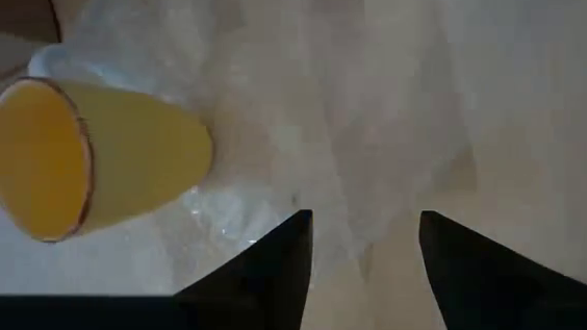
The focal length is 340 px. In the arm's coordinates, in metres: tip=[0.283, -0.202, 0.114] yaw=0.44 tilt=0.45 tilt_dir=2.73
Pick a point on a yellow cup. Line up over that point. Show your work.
Yellow cup: pixel (105, 151)
Where the gripper would land: (404, 193)
Error right in the image ≈ -0.140 m
Error up in the image ≈ 0.027 m
Image right, in the arm's axes = (cos(yaw), sin(yaw)) = (cos(0.44), sin(0.44)) = (0.905, 0.426)
Image up, in the arm's axes = (-sin(yaw), cos(yaw)) = (-0.426, 0.905)
Move = error right * image right + error up * image up = -0.140 * (0.905, 0.426) + 0.027 * (-0.426, 0.905) = (-0.138, -0.035) m
Target = tip + move = (0.283, -0.202) + (-0.138, -0.035) = (0.145, -0.237) m
Length of the move = sqrt((-0.138)^2 + (-0.035)^2) = 0.142 m
Lined up before the move (within 0.02 m)? 0.142 >= 0.02, so no
